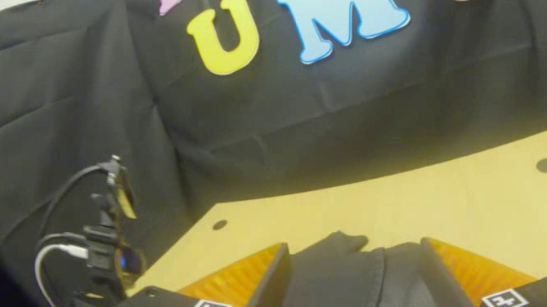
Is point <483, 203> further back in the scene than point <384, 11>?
no
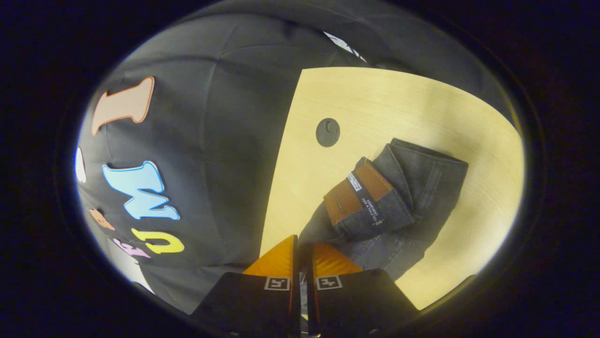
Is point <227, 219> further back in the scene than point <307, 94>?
yes
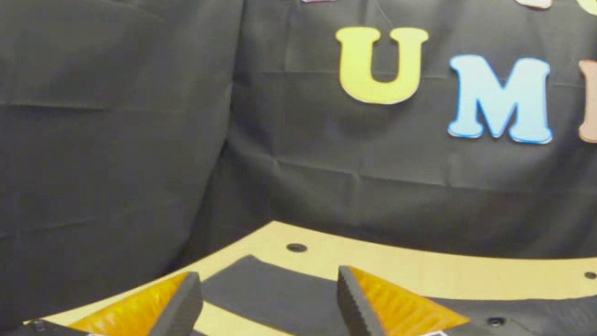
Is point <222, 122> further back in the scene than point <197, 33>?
yes
